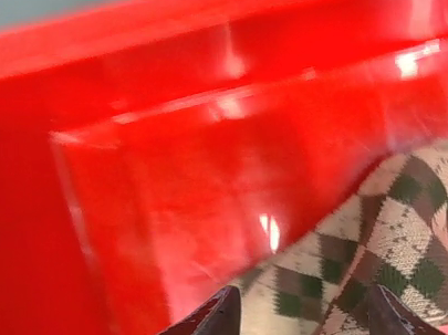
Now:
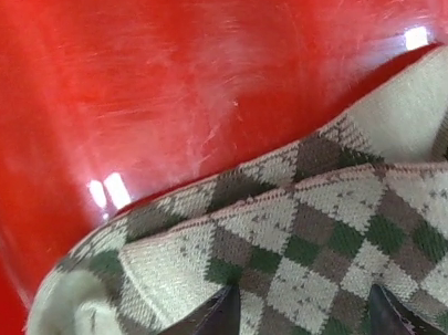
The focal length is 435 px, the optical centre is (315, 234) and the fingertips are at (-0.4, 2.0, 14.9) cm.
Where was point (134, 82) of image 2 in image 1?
[200, 195]
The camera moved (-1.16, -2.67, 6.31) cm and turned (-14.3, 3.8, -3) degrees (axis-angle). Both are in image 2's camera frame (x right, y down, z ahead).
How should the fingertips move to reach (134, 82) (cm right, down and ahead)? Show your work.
Same point in image 1: (200, 195)
Lens distortion: small
Without the rotation = (200, 195) rotated by (14.3, -3.8, 3) degrees = (166, 71)
Shift in x = 166 - 134 = 32 px
Pixels from centre = 166 - 315 = -149 px
Depth = (focal length * move right - pixels from centre * move ahead) / shift = (435 * (-1.16) - (-149) * 6.31) / 32 = (-504.6 - (-940.19)) / 32 = 435.59 / 32 = 13.6 cm
Right of the camera = (x - centre x) * depth / focal length = (134 - 315) * 13.6 / 435 = -5.7 cm
Down from the camera = (y - centre y) * depth / focal length = (82 - 234) * 13.6 / 435 = -4.8 cm
Offset = (right, down, depth) - fingertips = (-5.7, -4.8, 13.6) - (-0.4, 2.0, 14.9) = (-5.3, -6.8, -1.3) cm
Would the fingertips close on that exact spot? no
